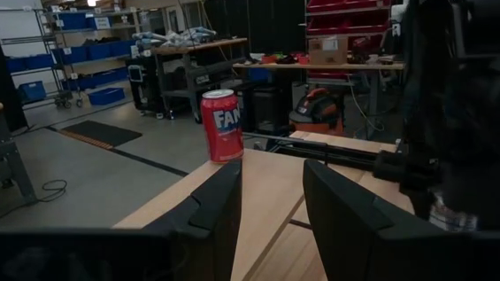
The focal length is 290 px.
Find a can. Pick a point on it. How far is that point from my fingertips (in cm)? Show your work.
Where the fingertips would meet: pixel (275, 174), depth: about 11.0 cm
Can: pixel (220, 107), depth: about 47.0 cm
Ahead = object depth - fingertip depth = 47.0 - 11.0 = 36.0 cm
Right of the fingertips: about -5.6 cm
Down from the fingertips: about -4.6 cm
Straight-line distance = sqrt(ahead^2 + right^2 + down^2) = sqrt(36.0^2 + (-5.6)^2 + (-4.6)^2) = 36.7 cm
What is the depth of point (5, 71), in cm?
352.2
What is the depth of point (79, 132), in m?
3.87
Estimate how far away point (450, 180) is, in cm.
27.2
